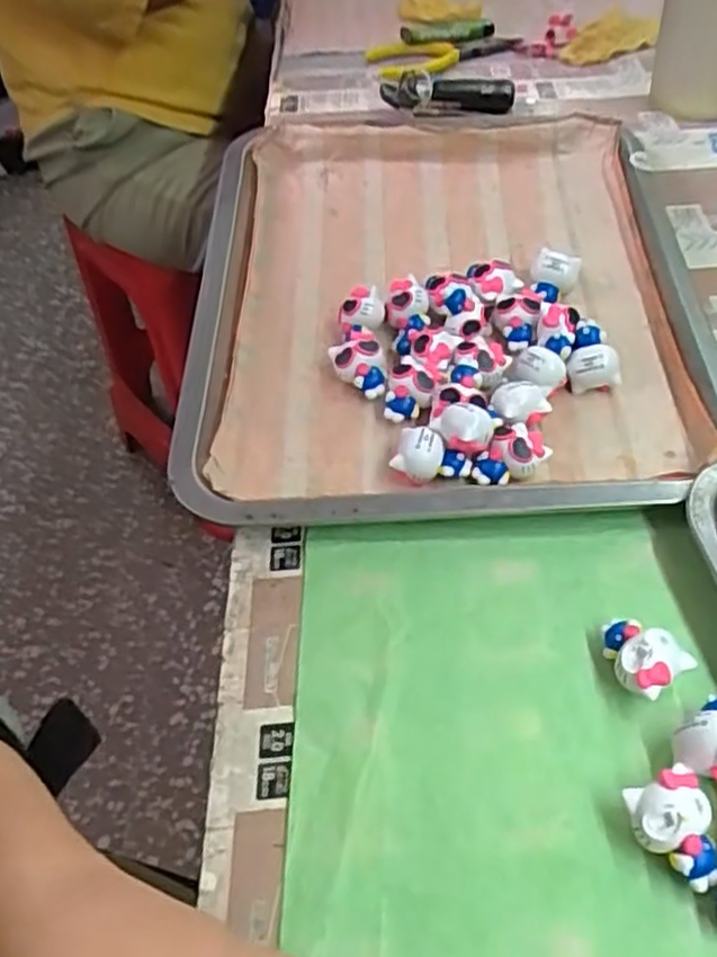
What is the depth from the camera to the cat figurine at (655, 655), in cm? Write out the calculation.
Edge pixels: (614, 620), (669, 687)
True span across the view ≈ 3.3 cm
Apparent span = √((669 - 614)² + (687 - 620)²) = 87 px
Focal length ≈ 790 px
Distance = focal length · true span / apparent span = 790 · 3.3 / 87 = 30.0 cm
